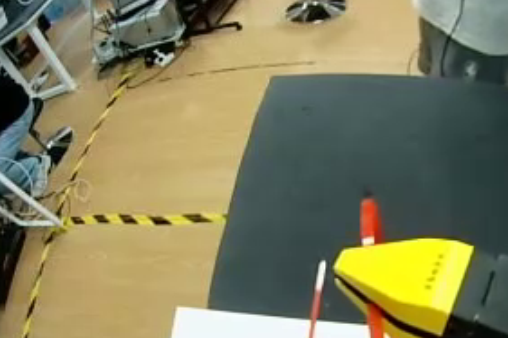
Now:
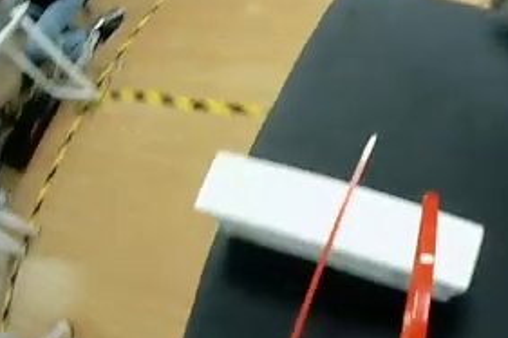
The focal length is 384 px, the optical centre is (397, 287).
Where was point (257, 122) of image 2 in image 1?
[219, 228]
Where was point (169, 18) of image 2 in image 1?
[114, 133]
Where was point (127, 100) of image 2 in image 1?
[89, 224]
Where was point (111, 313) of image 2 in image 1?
out of view
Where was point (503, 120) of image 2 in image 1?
[453, 195]
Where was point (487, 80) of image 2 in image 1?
[428, 156]
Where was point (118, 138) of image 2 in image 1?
[88, 264]
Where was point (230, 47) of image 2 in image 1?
[178, 156]
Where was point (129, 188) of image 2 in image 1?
[108, 315]
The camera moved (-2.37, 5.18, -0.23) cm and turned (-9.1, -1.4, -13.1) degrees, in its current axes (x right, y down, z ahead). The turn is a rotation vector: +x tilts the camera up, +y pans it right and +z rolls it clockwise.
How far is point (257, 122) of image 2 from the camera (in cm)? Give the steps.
In image 1: (219, 228)
Lens distortion: too large to triangulate
Depth: about 129.5 cm
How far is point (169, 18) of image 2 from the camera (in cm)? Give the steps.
In image 1: (114, 133)
Lens distortion: too large to triangulate
Depth: about 137.5 cm
